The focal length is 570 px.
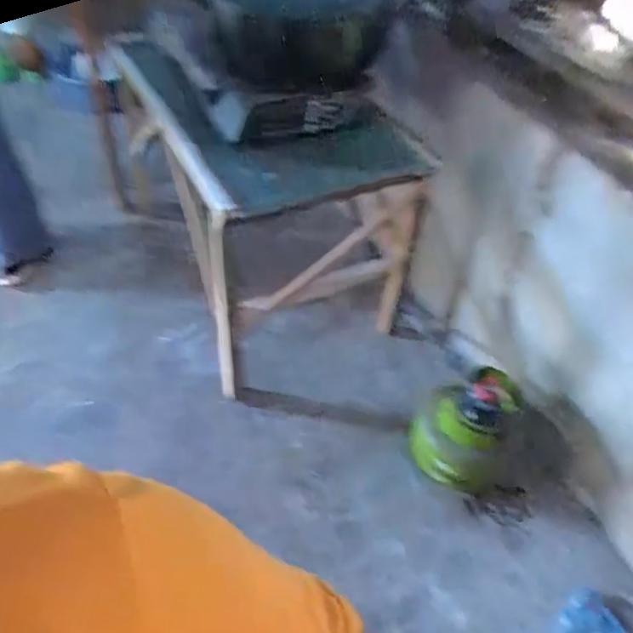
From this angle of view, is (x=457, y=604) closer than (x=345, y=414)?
Yes

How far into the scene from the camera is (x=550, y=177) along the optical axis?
121.7 centimetres

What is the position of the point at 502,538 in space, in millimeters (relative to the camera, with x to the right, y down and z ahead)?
(454, 541, 1396)

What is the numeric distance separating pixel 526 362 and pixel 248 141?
0.959 m

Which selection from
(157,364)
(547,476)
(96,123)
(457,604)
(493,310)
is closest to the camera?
(457,604)

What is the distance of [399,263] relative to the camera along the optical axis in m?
1.616

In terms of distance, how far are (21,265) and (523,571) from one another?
66.37 inches

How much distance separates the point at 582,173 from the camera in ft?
3.839

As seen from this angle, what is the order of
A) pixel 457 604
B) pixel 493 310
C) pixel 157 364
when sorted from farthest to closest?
pixel 157 364, pixel 493 310, pixel 457 604

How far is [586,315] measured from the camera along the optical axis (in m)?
1.370

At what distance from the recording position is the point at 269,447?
5.008 ft

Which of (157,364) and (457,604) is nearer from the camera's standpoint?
(457,604)

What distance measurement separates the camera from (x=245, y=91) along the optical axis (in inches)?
52.40

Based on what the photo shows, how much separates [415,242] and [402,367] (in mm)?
460

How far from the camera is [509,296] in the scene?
1.557m

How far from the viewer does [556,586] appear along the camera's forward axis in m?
1.318

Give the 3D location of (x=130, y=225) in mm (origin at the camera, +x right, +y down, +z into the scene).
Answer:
(-705, -344, 2168)

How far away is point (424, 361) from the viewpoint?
5.895 ft

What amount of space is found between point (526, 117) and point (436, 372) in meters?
0.788

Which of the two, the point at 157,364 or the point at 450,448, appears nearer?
the point at 450,448

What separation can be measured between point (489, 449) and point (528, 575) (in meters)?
0.295

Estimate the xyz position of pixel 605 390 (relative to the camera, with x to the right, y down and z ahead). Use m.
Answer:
(0.674, 0.174, 1.335)

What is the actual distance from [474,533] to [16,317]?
1491 mm
